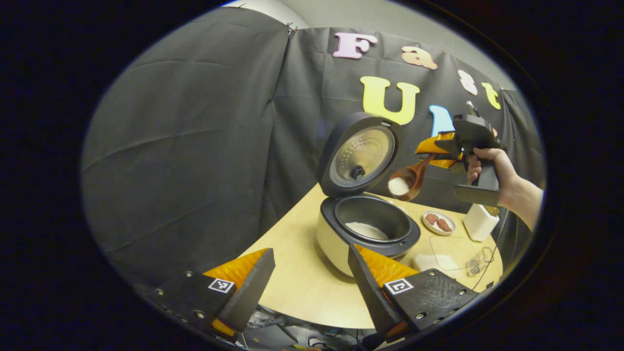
Operator: What's nearer the camera in this picture, the open rice cooker at (365, 229) or the wooden spoon at (409, 179)?
Robot: wooden spoon
Operator: Depth estimate for the point at (331, 136), please. Use centimetres.
Robot: 32
Operator: Distance of the point at (253, 184) from the lens? Use centimetres.
Robot: 89
